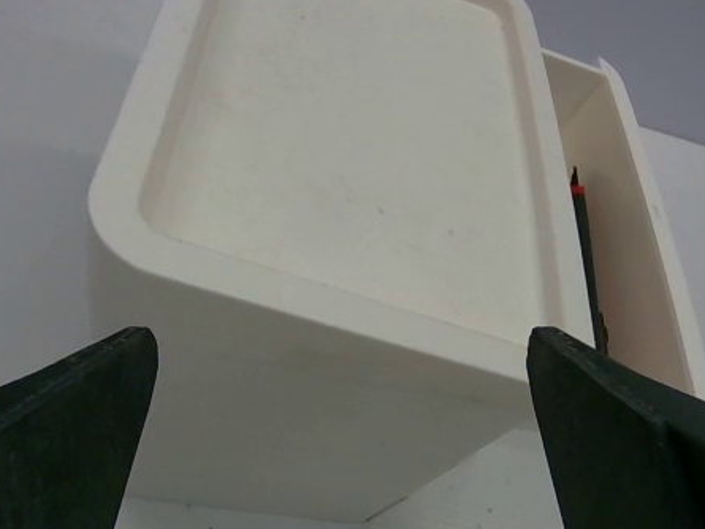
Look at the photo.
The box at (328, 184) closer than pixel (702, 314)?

Yes.

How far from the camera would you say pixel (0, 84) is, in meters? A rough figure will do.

Roughly 0.52 m.

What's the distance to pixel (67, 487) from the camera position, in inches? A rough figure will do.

Looks like 4 in.

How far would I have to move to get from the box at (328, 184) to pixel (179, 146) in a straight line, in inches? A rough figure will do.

Roughly 2 in in a straight line.

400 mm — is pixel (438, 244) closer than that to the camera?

Yes.

